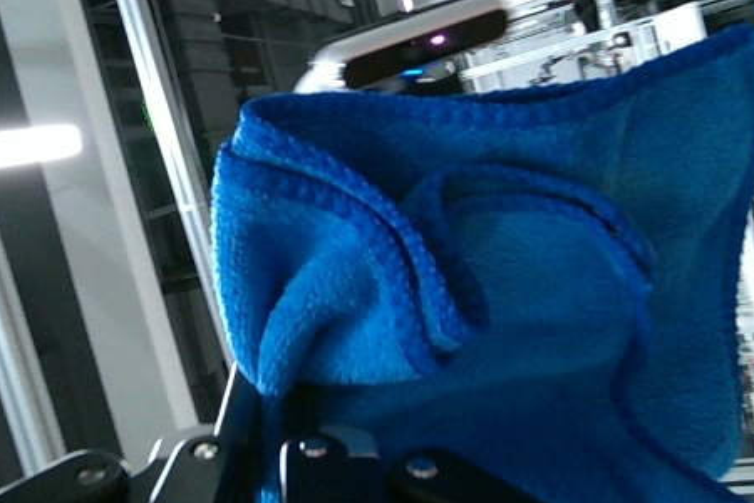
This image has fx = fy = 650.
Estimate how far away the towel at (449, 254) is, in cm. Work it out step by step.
Physical span ≈ 12.1 cm
Edge pixels: (213, 254), (739, 254)
Span in the image = 739 − 213 = 526 px
Depth = focal length × physical span / span in the image = 650 × 12.1 / 526 = 15.0 cm
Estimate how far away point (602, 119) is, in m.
0.136
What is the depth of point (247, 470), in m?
0.124
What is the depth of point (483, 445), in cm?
14.3
